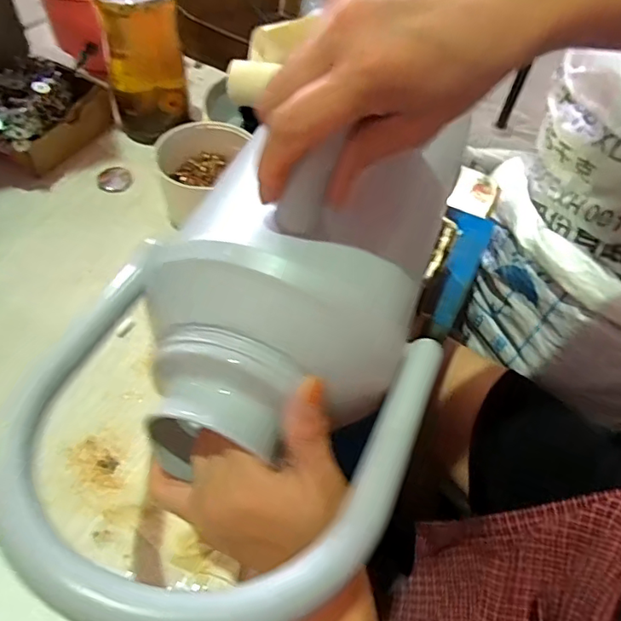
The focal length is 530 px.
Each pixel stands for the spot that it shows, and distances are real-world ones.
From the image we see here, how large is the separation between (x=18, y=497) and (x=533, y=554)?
48.8 cm

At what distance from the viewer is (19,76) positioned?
0.595 meters

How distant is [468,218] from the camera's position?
62.0 cm

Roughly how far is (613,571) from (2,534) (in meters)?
0.446

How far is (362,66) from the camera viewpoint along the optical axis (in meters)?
0.206

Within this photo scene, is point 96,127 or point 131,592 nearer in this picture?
point 131,592

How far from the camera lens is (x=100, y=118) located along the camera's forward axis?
2.126 feet

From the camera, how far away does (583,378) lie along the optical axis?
69.3cm

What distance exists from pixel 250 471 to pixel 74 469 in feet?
0.802

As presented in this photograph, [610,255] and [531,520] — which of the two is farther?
[610,255]

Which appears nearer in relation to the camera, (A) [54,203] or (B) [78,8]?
(A) [54,203]

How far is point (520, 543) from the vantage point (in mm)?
542

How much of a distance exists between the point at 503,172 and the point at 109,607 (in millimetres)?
753

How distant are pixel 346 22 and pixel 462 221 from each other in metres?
0.442

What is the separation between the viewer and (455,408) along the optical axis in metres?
0.638

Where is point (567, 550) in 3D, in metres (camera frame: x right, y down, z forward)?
(0.244, 0.228, 0.499)

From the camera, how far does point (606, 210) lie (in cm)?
58.5

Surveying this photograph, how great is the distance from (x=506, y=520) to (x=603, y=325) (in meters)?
0.256

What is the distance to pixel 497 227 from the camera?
73.0cm

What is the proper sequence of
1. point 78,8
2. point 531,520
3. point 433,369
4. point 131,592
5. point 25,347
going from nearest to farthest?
1. point 131,592
2. point 433,369
3. point 25,347
4. point 531,520
5. point 78,8

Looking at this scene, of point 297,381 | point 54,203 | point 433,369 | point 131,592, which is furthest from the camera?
point 54,203

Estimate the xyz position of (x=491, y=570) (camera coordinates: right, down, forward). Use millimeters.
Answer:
(188, 268, 545)

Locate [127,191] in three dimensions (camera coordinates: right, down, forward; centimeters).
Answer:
(-21.6, -14.1, 62.6)
